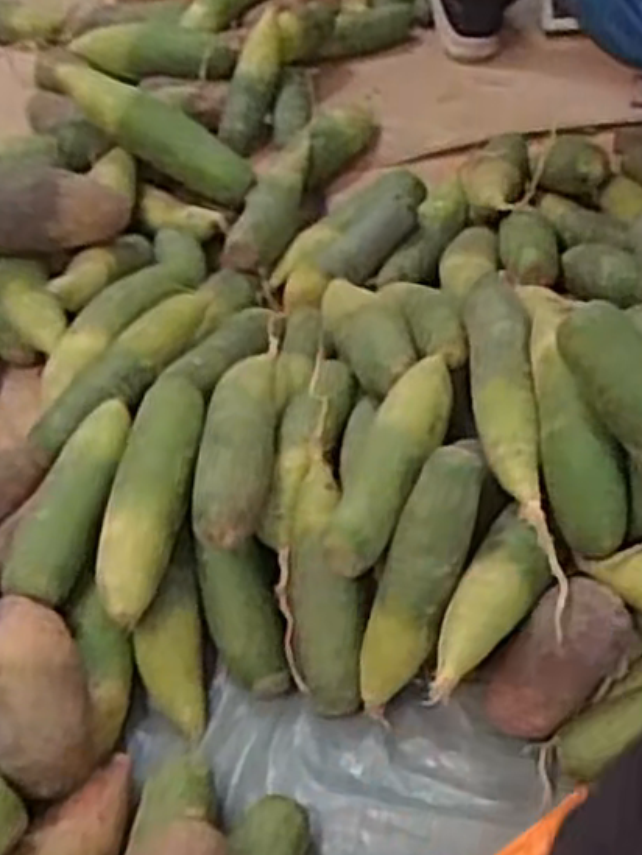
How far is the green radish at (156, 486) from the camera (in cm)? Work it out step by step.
Endpoints: (184, 374), (115, 621)
Real span ≈ 19.7 cm
Span in pixels = √((184 - 115)² + (621 - 374)²) = 256 px
Focal length ≈ 1060 px
Depth = focal length × real span / span in pixels = 1060 × 19.7 / 256 = 81.6 cm
